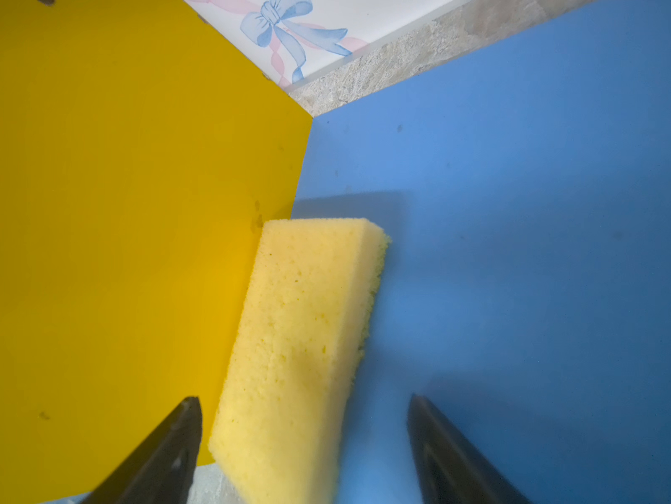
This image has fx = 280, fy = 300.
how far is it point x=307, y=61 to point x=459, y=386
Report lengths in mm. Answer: 526 millimeters
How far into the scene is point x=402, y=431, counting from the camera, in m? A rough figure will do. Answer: Its depth is about 0.10 meters.
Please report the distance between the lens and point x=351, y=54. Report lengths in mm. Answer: Somewhere near 428 millimeters.
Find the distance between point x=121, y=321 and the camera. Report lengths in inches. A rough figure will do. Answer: I'd estimate 4 inches.
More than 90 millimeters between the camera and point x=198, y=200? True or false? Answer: true
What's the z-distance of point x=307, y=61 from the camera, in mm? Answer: The camera is 480 millimeters from point x=307, y=61.
